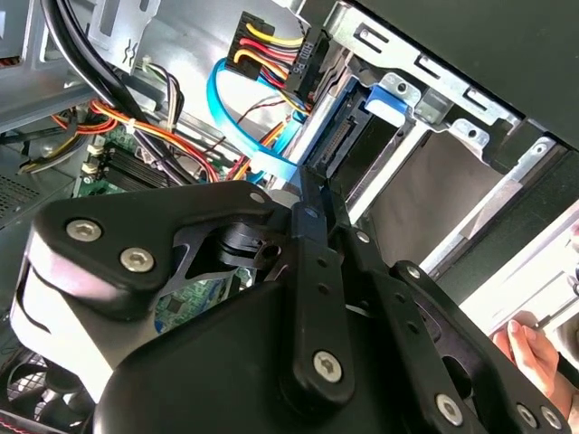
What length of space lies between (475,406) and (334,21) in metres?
0.123

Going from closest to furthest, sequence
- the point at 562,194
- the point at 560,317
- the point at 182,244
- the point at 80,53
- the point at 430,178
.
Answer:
the point at 182,244, the point at 562,194, the point at 80,53, the point at 430,178, the point at 560,317

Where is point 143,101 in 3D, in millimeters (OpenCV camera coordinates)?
(-124, -97, 304)

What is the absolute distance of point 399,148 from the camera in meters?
0.158

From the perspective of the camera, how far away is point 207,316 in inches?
2.92

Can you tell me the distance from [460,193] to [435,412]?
14.7 cm

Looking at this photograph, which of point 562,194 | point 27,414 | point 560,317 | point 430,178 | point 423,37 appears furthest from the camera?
point 560,317

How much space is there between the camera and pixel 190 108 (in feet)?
1.026

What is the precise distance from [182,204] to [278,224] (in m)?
0.034

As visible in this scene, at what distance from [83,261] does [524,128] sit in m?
0.150

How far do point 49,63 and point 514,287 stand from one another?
0.447 metres

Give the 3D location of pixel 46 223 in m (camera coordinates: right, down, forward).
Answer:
(-0.048, 0.002, 0.070)

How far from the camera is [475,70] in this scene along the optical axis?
121 millimetres

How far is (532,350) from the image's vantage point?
39.0 cm

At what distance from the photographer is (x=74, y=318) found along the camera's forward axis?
0.067 meters

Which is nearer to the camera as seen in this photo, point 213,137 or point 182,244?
point 182,244

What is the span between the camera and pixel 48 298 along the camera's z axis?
7.1 centimetres

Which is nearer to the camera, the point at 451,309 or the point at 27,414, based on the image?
the point at 451,309

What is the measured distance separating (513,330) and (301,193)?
382mm

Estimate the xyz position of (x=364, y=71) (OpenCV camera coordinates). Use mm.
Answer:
(31, -59, 147)

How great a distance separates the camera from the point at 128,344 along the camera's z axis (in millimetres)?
67

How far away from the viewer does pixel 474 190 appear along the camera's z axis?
0.548 feet

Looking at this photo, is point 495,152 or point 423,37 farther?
point 495,152
